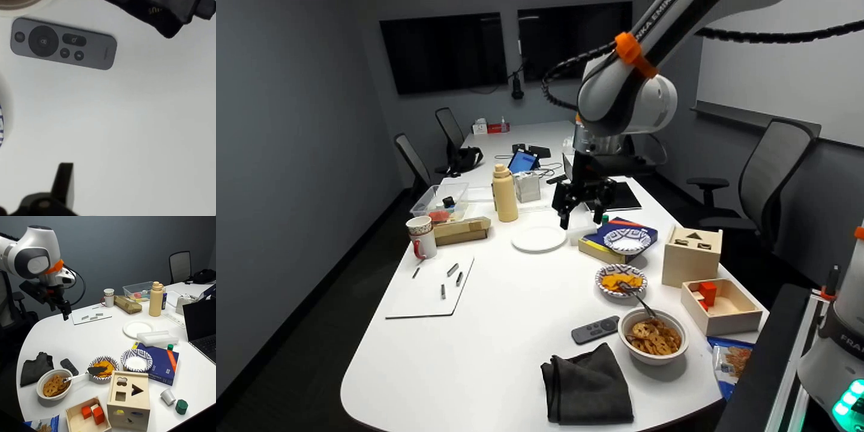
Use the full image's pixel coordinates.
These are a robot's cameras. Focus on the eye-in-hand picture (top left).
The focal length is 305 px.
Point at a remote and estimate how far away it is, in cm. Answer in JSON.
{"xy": [94, 59], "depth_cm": 42.3}
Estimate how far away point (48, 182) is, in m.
0.497
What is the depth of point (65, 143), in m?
0.474
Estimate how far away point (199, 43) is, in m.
0.446
